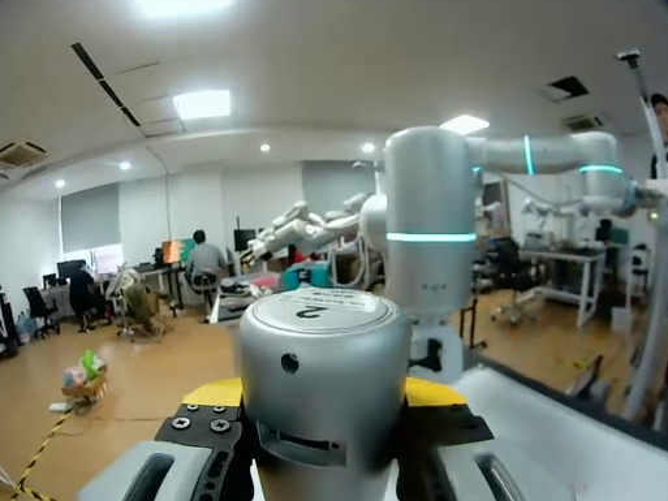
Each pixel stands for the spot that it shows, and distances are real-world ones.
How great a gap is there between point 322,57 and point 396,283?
2.471 metres

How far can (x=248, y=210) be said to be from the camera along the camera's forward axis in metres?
4.611

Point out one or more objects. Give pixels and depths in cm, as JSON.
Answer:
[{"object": "probe", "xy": [320, 423], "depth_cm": 6.1}]

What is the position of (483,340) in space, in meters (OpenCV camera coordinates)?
(1.393, 0.818, 2.192)

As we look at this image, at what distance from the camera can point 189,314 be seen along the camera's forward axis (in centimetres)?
385.6

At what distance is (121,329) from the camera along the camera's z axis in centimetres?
304.2

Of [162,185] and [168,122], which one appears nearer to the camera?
[168,122]

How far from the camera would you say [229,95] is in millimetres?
2435

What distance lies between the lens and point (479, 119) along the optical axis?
3355 mm

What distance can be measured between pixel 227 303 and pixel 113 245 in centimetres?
418.6

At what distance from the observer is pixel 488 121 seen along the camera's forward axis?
11.166 ft

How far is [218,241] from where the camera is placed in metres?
4.444

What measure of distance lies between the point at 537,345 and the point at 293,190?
4.348 meters

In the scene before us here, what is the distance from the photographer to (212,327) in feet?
10.597

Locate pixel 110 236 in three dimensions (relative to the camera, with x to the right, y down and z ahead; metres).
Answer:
(-4.045, -0.313, 3.783)

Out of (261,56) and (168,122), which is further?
(168,122)

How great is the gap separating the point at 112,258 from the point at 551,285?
273.68 inches

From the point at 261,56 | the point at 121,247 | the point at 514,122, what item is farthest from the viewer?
the point at 121,247
